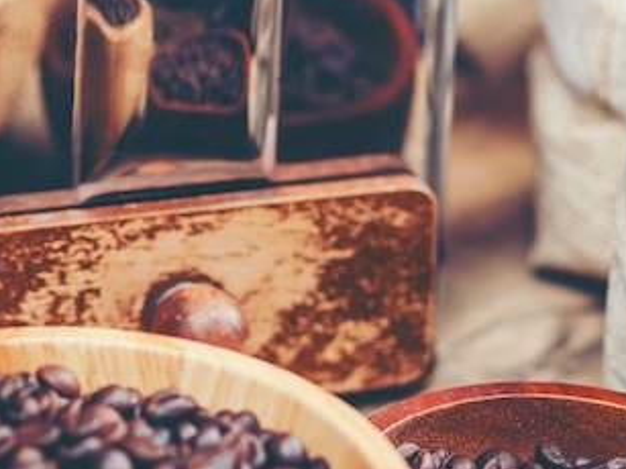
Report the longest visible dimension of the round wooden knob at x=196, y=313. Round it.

About 2cm.

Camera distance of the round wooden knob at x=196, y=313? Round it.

About 54cm.

